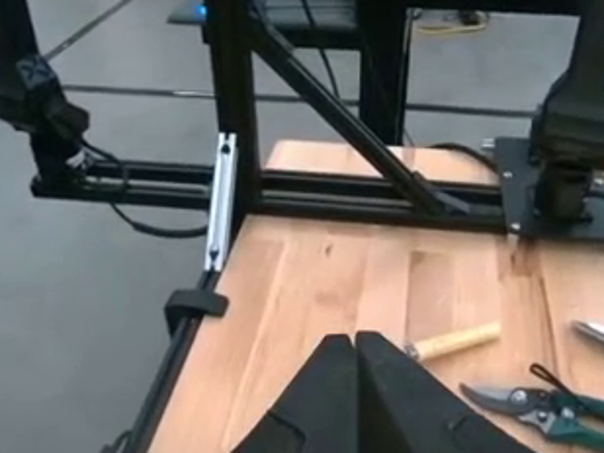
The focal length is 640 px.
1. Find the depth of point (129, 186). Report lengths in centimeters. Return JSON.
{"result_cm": 80.3}
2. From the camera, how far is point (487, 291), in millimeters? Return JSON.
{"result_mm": 646}
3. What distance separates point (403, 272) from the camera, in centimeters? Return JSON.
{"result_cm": 67.6}
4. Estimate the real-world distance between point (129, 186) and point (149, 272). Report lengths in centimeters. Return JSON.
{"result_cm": 124.2}
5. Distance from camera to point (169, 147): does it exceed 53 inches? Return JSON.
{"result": true}
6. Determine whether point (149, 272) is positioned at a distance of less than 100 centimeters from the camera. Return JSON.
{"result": false}
